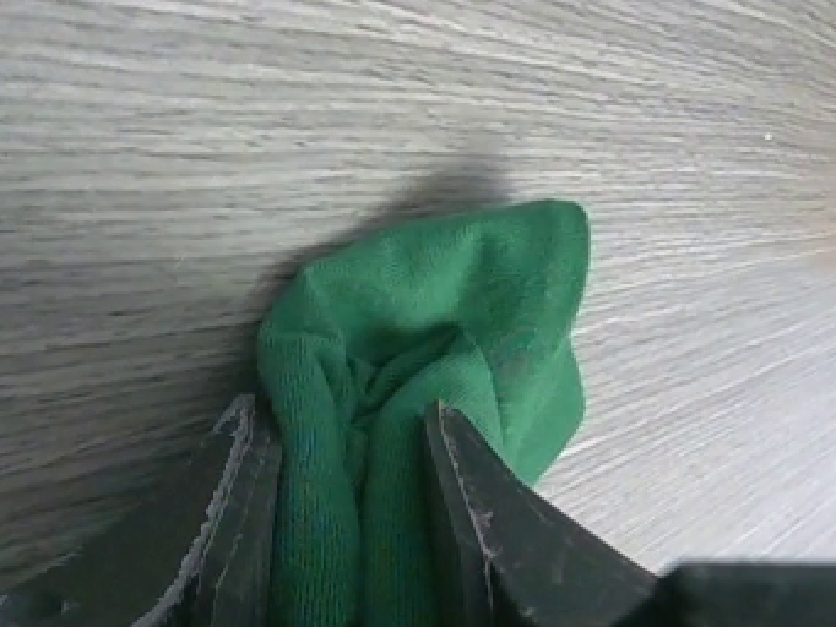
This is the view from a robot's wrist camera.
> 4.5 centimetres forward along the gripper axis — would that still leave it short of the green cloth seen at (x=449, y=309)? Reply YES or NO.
NO
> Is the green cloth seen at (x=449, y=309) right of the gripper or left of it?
right
